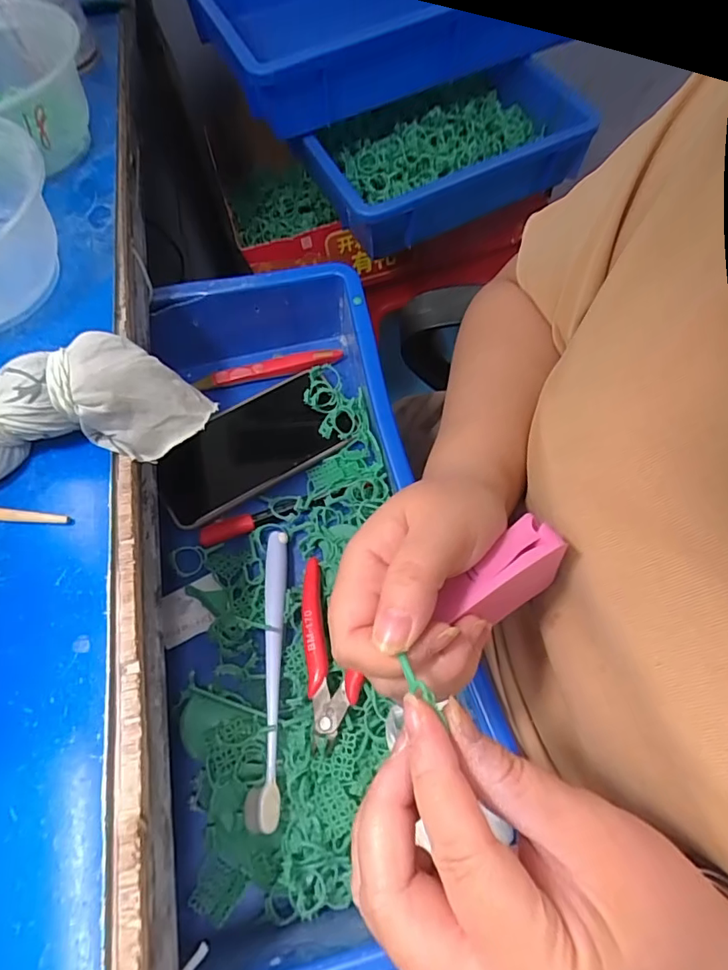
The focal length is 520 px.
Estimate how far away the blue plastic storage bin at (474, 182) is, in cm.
58.2
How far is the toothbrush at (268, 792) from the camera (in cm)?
33.4
